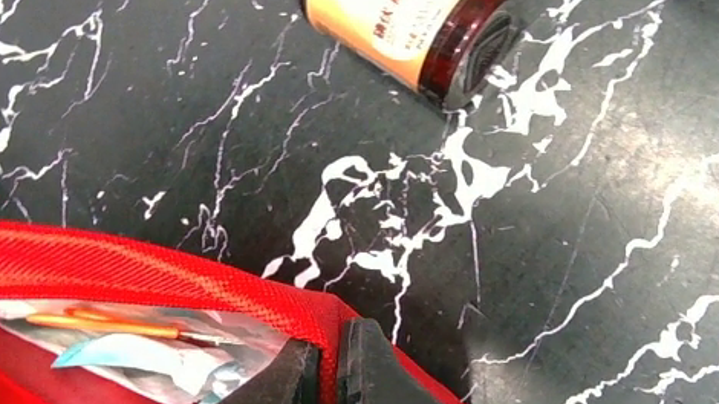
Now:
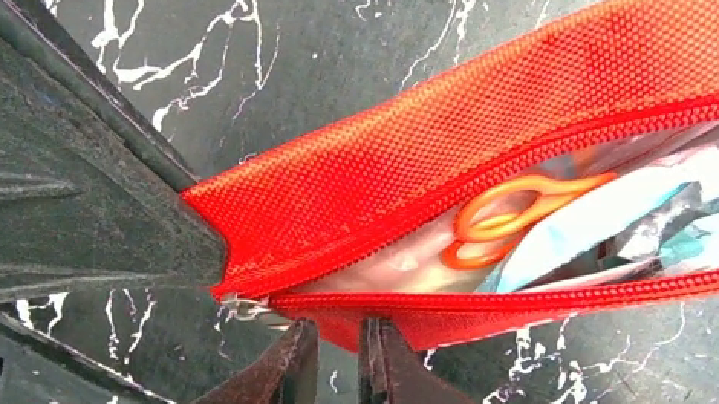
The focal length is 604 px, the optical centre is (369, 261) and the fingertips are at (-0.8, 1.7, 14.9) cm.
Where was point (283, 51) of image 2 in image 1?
[110, 75]
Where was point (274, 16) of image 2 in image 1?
[111, 42]
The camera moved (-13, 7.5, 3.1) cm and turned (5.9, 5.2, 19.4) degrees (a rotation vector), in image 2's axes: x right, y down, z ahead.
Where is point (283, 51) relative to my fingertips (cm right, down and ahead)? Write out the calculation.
Match in image 1: (110, 75)
Lens distortion: small
With the camera's turn undone = (110, 75) rotated by (-5.9, -5.2, -19.4) degrees = (10, 240)
Parallax in x = 10 − 283 = -273 px
Pixels from centre = 10 − 369 = -359 px
Depth = (focal length × move right − pixels from centre × move ahead) / parallax = (604 × (-13) − (-359) × 3.1) / (-273) = (-7852 − (-1112.9)) / (-273) = -6739.1 / (-273) = 24.7 cm
Right of the camera = (x − centre x) × depth / focal length = (283 − 369) × 24.7 / 604 = -3.5 cm
Down from the camera = (y − centre y) × depth / focal length = (51 − 261) × 24.7 / 604 = -8.6 cm
From the fingertips = (right, down, depth) − fingertips = (-3.5, -8.6, 24.7) − (-0.8, 1.7, 14.9) = (-2.7, -10.3, 9.8) cm
Between the fingers? no
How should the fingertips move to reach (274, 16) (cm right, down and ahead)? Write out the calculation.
Match in image 1: (111, 42)
Lens distortion: small
With the camera's turn undone = (111, 42) rotated by (-5.9, -5.2, -19.4) degrees = (1, 209)
Parallax in x = 1 − 274 = -273 px
Pixels from centre = 1 − 369 = -368 px
Depth = (focal length × move right − pixels from centre × move ahead) / parallax = (604 × (-13) − (-368) × 3.1) / (-273) = (-7852 − (-1140.8)) / (-273) = -6711.2 / (-273) = 24.6 cm
Right of the camera = (x − centre x) × depth / focal length = (274 − 369) × 24.6 / 604 = -3.9 cm
Down from the camera = (y − centre y) × depth / focal length = (16 − 261) × 24.6 / 604 = -10.0 cm
From the fingertips = (right, down, depth) − fingertips = (-3.9, -10.0, 24.6) − (-0.8, 1.7, 14.9) = (-3.1, -11.7, 9.7) cm
Between the fingers? no
